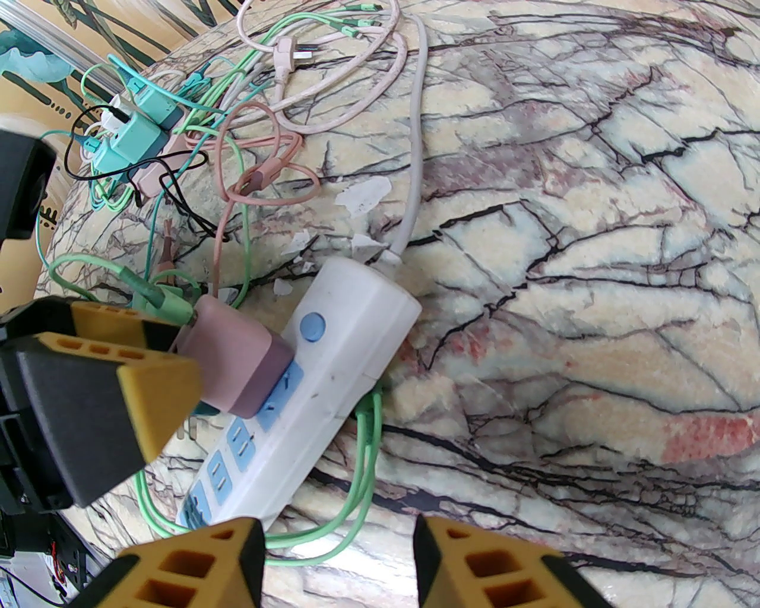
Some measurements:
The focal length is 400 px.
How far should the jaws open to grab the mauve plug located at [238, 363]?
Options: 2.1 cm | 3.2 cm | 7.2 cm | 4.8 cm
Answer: 4.8 cm
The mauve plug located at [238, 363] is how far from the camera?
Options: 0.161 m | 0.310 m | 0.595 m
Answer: 0.161 m
